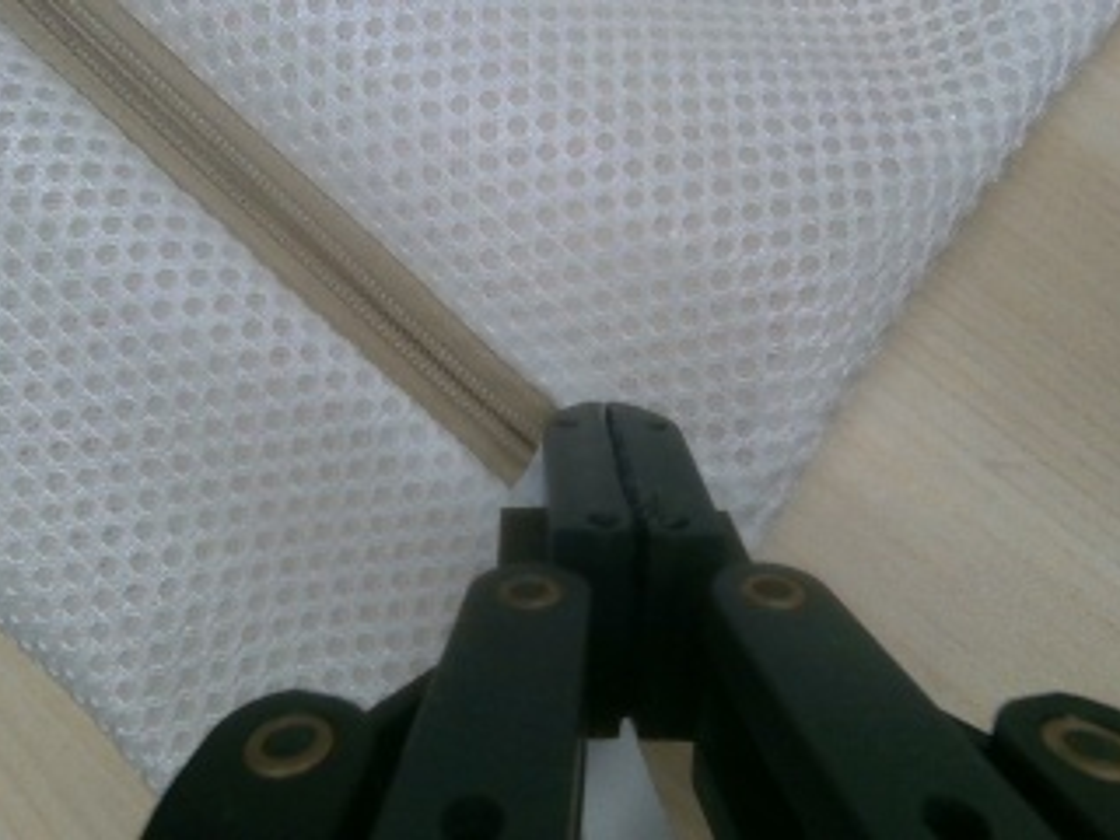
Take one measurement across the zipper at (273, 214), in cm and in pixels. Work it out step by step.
Actual size ≈ 1.2 cm
Edges: (247, 243), (306, 179)
Apparent size = √((306 - 247)² + (243 - 179)²) = 87 px
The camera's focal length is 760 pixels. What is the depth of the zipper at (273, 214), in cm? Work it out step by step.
Distance from the camera = focal length × actual size / apparent size = 760 × 1.2 / 87 = 10.5 cm
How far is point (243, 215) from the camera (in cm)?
10.7
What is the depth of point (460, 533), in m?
0.095
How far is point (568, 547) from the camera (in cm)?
7.3
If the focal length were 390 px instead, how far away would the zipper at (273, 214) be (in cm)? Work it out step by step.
Distance from the camera = focal length × actual size / apparent size = 390 × 1.2 / 87 = 5.4 cm
